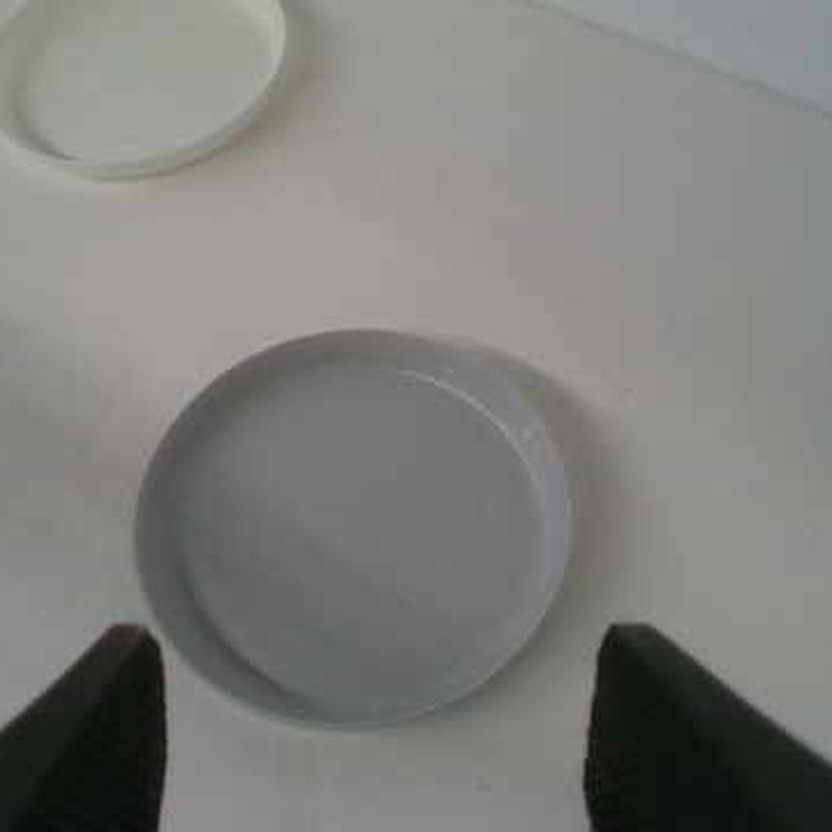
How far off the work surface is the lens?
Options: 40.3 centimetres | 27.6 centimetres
40.3 centimetres

